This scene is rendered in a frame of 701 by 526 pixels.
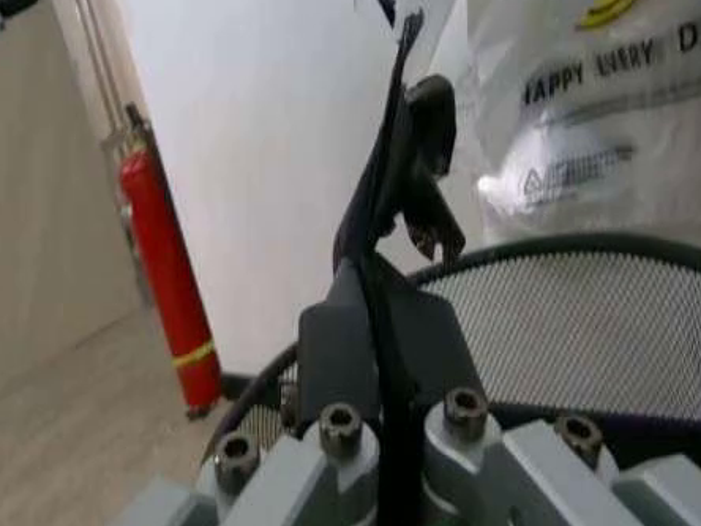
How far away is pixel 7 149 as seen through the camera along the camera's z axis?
182.7cm

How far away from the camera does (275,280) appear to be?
2.769 feet

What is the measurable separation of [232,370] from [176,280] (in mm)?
183

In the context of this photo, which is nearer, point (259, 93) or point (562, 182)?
point (562, 182)

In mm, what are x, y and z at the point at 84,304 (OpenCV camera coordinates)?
(-1079, 123, 1992)

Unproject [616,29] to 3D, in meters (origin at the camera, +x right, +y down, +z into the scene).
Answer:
(0.204, -0.135, 0.416)

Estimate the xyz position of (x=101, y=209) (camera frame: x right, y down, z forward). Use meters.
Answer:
(-1.039, -0.169, 2.064)

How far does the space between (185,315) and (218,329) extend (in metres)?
0.090

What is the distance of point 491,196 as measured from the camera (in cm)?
52.3

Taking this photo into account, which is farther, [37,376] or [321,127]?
[37,376]

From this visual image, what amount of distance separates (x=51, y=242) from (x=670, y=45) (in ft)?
6.826

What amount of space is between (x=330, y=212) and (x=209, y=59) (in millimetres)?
282

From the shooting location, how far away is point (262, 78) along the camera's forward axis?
0.736 metres

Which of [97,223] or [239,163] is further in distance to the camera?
[97,223]

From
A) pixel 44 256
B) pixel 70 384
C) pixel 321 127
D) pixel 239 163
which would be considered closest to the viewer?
pixel 321 127

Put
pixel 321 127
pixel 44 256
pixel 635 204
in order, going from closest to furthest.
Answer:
pixel 635 204 → pixel 321 127 → pixel 44 256

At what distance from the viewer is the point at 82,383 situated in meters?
1.502

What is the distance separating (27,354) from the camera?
1.850 metres

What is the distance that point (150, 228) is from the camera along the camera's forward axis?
1.014 metres

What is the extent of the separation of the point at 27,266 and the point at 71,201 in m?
0.253

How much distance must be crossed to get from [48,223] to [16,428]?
78.0 cm

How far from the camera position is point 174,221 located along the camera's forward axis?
1.017 metres

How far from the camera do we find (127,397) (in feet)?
4.135
